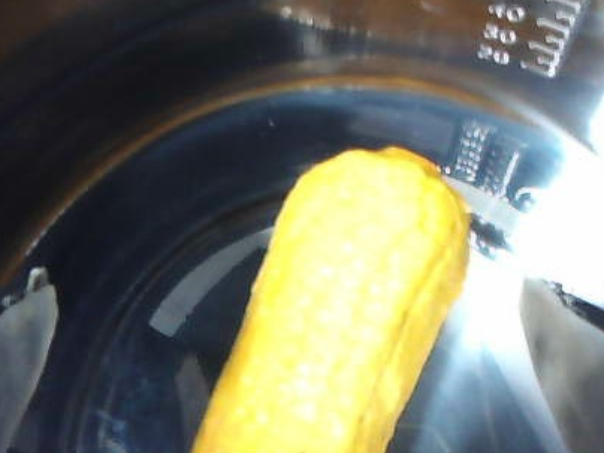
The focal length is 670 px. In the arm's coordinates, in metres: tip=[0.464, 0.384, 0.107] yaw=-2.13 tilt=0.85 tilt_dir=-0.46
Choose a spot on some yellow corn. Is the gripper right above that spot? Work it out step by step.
Yellow corn: at (358, 284)
Spot straight below the gripper: (291, 289)
Offset right in the picture ≈ 0.013 m
Offset up in the picture ≈ -0.001 m
Picture right, in the arm's axes = (cos(yaw), sin(yaw)) = (cos(-2.13), sin(-2.13)) = (-0.531, -0.848)
Picture up, in the arm's axes = (-sin(yaw), cos(yaw)) = (0.848, -0.531)
Move = offset right · picture right + offset up · picture up = 0.013 · (-0.531, -0.848) + (-0.001) · (0.848, -0.531) = (-0.008, -0.010) m
Target = tip + move = (0.464, 0.384) + (-0.008, -0.010) = (0.456, 0.374) m
Length of the move = √((-0.008)² + (-0.010)²) = 0.013 m
Lined up (within 0.02 m)? 0.013 < 0.02, so yes
